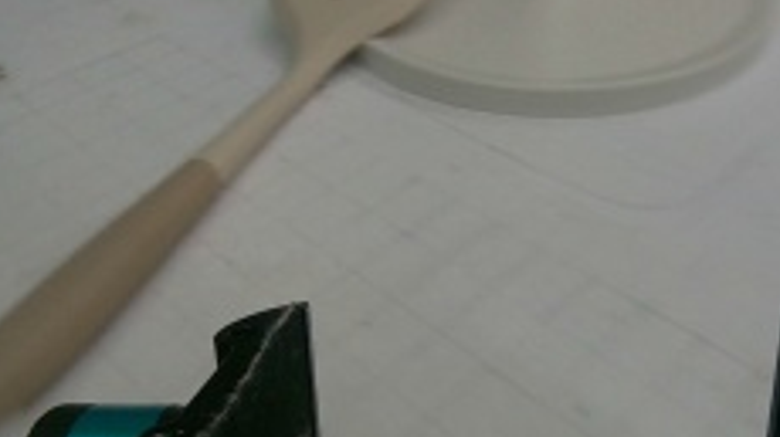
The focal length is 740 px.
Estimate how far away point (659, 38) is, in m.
0.310
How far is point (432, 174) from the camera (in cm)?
26.9
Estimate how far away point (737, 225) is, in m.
0.243
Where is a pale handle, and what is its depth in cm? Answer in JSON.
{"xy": [52, 326], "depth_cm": 20.8}
